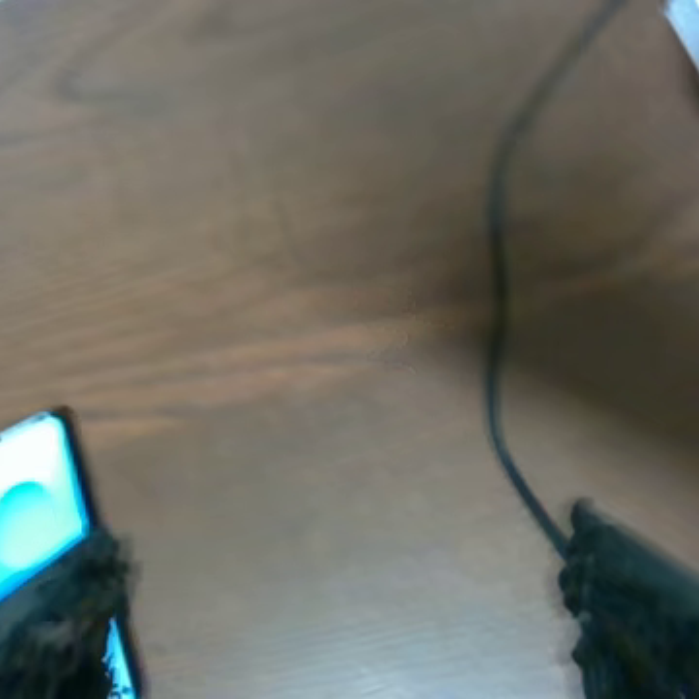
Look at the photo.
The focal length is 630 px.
> What lateral correction lines the TCP up with the phone seen at (22, 498) (m)?
0.162 m to the left
> Looking at this photo, what's the depth of the phone seen at (22, 498) (m)?
around 0.333 m
